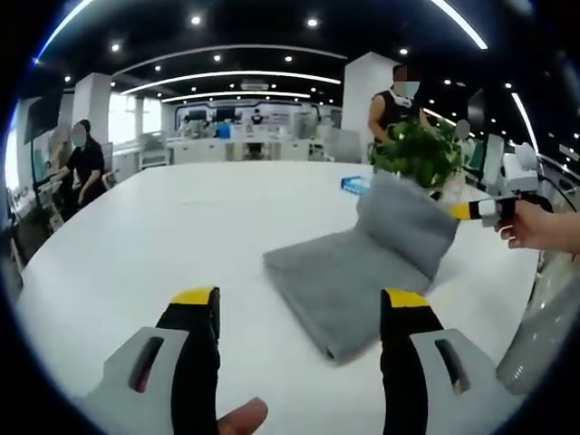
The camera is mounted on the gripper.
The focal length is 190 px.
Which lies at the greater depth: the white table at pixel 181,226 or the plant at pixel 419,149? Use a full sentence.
Between the plant at pixel 419,149 and the white table at pixel 181,226, the one that lies farther from the camera is the plant.
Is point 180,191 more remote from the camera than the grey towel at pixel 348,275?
Yes
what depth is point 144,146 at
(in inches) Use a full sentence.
Point 144,146 appears at a camera distance of 71.6in.
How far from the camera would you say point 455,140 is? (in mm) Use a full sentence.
The z-distance from the camera to point 455,140 is 477mm.
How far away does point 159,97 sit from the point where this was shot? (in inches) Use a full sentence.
Measured from the camera, point 159,97 is 153.1in away.
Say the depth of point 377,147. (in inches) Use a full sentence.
The range from the camera to point 377,147 is 25.2in.
